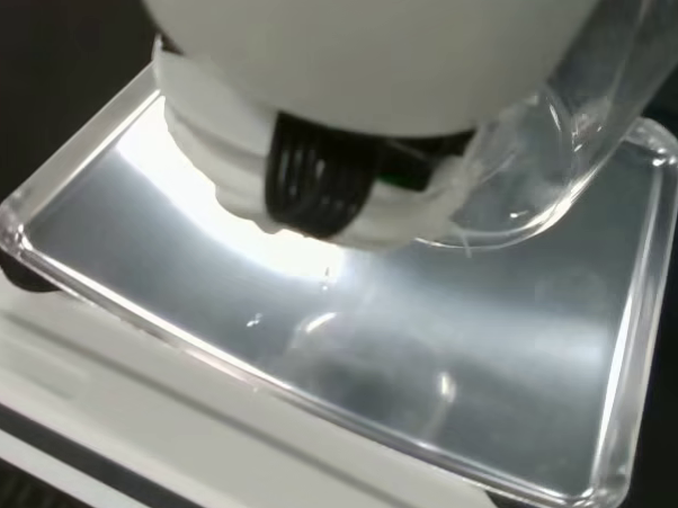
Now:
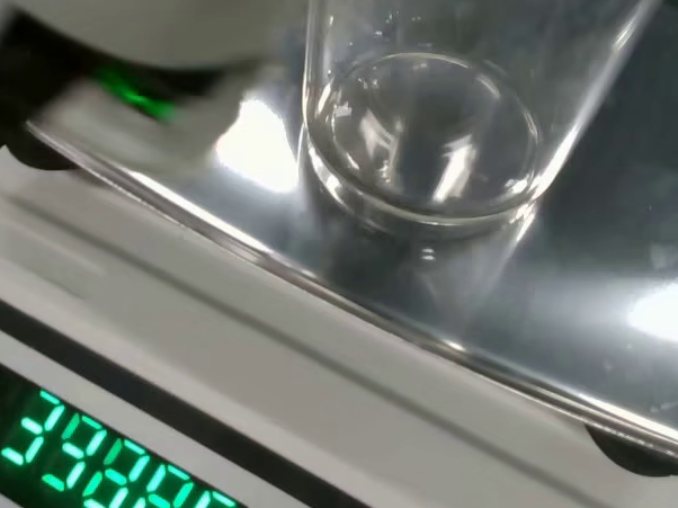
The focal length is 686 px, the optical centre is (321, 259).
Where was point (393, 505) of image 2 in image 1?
out of view
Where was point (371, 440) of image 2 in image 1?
out of view
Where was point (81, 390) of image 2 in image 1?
[70, 478]
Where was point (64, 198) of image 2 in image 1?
[51, 313]
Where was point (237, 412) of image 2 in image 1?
[201, 491]
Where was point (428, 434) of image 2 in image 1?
[359, 500]
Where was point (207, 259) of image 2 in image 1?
[174, 360]
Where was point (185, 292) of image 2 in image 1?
[156, 389]
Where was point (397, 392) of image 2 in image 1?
[333, 466]
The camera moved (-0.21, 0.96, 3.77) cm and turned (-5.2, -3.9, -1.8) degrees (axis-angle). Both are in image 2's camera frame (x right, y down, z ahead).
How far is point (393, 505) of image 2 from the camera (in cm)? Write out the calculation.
Match in image 1: out of view, so can't triangulate
Depth ≈ 13.5 cm
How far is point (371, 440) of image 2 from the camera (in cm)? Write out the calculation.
Match in image 1: out of view, so can't triangulate
Depth ≈ 14.2 cm
